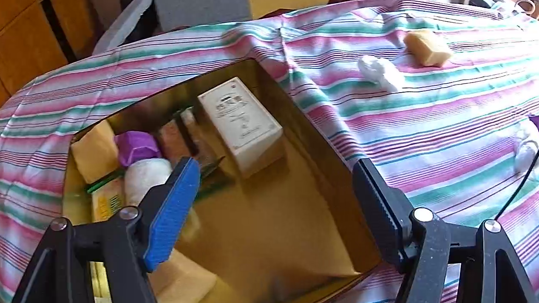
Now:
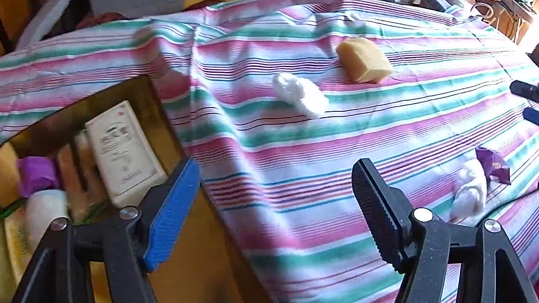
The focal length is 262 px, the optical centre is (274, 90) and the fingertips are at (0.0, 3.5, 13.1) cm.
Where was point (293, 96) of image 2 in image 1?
[376, 73]
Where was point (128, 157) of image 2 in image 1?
[246, 118]
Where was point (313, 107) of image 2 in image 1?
[393, 82]
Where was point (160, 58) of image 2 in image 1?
[253, 51]
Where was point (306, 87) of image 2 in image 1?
[386, 66]
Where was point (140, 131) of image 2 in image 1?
[254, 98]
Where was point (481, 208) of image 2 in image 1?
out of view
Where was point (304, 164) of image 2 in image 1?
[391, 127]
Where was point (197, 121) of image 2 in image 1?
[298, 96]
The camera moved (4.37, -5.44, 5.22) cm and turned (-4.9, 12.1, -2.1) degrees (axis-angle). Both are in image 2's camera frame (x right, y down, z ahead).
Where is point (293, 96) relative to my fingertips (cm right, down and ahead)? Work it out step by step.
Same point in image 1: (376, 73)
Lens distortion: small
Corrected for the turn = (376, 73) rotated by (4.9, -12.1, 2.1) degrees = (318, 54)
Parallax in y = 54 - 96 = -42 px
Pixels from centre = 54 - 90 = -36 px
Depth = (focal length * move down - pixels from centre * move ahead) / parallax = (262 * (-5.44) - (-36) * 5.22) / (-42) = (-1425.28 - (-187.92)) / (-42) = -1237.36 / (-42) = 29.5 cm
Right of the camera = (x - centre x) * depth / focal length = (293 - 274) * 29.5 / 262 = 2.1 cm
Down from the camera = (y - centre y) * depth / focal length = (96 - 90) * 29.5 / 262 = 0.7 cm
Offset = (right, down, depth) - fingertips = (2.1, 0.7, 29.5) - (0.0, 3.5, 13.1) = (2.1, -2.8, 16.4) cm
Would the fingertips close on that exact spot? no
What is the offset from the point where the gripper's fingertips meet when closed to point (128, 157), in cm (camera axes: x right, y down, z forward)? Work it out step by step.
Same point in image 1: (246, 118)
Lens distortion: too large to triangulate
Depth: about 19.5 cm
Right of the camera: about -12.6 cm
Down from the camera: about 5.8 cm
Offset = (right, down, depth) - fingertips = (-12.6, 5.8, 19.5) - (0.0, 3.5, 13.1) = (-12.6, 2.3, 6.4) cm
Would the fingertips close on that exact spot? no
